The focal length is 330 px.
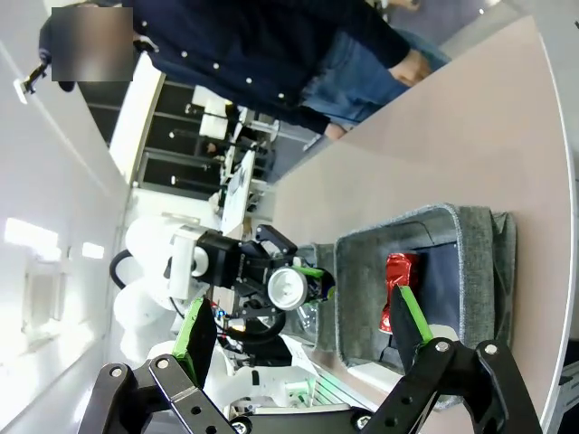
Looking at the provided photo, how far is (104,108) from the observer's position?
4.410m

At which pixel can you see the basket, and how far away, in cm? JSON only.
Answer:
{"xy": [474, 262], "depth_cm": 29.0}

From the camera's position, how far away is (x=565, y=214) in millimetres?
264

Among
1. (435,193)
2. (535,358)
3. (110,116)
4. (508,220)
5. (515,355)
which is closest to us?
(535,358)

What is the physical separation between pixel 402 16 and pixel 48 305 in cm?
400.7

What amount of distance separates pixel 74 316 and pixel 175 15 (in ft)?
12.785

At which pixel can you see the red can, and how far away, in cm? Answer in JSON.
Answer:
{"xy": [397, 272], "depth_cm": 47.9}

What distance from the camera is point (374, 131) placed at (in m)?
0.704

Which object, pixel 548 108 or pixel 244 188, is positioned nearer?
pixel 548 108

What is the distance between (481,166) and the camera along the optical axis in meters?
0.397

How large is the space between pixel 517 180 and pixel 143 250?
0.580 meters

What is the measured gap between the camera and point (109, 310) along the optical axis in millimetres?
4759

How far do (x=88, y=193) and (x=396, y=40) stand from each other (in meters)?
4.113

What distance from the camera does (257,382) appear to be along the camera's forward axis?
1.050m

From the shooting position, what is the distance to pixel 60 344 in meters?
2.798

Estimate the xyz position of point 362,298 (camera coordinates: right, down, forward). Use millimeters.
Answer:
(126, 131, 556)

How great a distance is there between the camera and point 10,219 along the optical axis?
1.864 meters

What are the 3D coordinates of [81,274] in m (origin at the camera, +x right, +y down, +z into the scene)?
(-2.643, 0.651, 3.597)

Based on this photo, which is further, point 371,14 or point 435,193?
point 371,14
